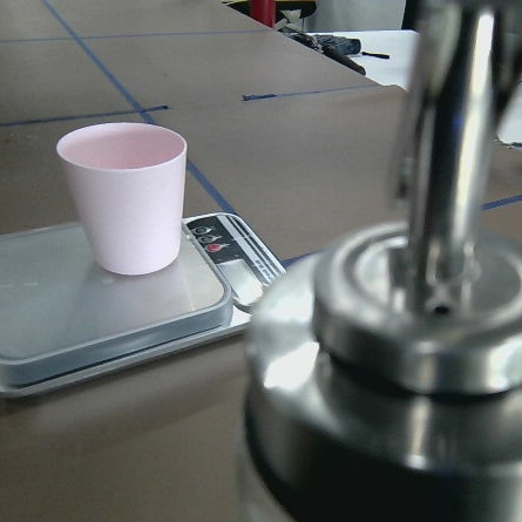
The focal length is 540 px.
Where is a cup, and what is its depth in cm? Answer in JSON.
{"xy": [110, 155], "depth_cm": 37.3}
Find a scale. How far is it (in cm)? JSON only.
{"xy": [61, 321], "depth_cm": 32.9}
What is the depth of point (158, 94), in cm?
78.6
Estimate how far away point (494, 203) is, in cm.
59.2
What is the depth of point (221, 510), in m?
0.28
